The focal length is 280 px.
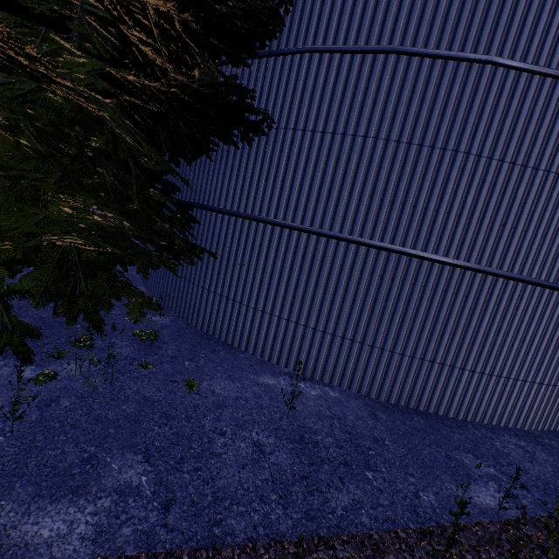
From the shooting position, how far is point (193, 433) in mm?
3473

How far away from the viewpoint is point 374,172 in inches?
190

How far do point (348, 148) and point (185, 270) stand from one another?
4.59 metres

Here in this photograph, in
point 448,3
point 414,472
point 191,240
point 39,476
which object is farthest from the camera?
point 191,240

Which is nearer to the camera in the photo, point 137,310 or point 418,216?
point 418,216

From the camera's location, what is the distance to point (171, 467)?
296 centimetres

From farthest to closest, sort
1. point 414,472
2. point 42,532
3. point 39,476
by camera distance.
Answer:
point 414,472 > point 39,476 > point 42,532

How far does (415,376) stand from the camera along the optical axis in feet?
17.0

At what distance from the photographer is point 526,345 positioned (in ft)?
16.7

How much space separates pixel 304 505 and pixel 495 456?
11.6 feet

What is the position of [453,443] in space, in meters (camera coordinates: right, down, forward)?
(2.80, 2.63, 4.50)

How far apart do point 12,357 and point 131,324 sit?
2.07 metres

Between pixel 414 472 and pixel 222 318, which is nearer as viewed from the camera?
pixel 414 472

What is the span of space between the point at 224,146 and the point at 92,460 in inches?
227

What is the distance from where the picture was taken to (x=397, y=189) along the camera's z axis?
4789 mm

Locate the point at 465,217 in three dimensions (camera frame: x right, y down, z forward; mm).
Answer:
(3110, -1046, 4684)

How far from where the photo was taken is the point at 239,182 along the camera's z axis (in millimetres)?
5879

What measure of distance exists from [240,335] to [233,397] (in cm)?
179

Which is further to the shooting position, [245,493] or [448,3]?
[448,3]

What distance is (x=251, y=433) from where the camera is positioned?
3693mm

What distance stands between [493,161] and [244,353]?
563cm

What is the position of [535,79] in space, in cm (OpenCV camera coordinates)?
(395, -307, 430)

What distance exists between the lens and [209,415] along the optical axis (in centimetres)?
385
